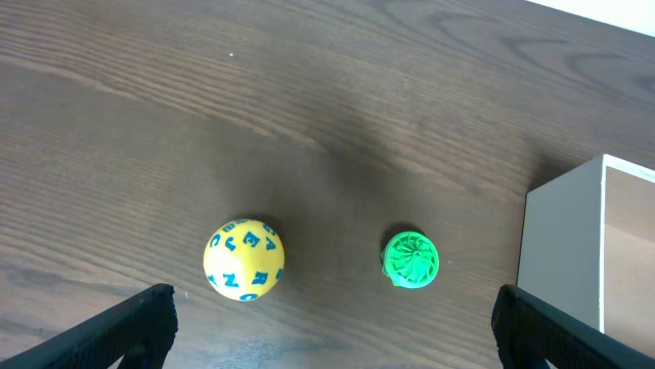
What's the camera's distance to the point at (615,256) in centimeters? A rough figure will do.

~36 centimetres

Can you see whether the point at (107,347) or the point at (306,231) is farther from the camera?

the point at (306,231)

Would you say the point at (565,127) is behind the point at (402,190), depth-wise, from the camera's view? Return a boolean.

true

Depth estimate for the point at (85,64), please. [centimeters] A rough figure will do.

~37 centimetres

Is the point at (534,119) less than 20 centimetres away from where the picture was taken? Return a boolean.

false

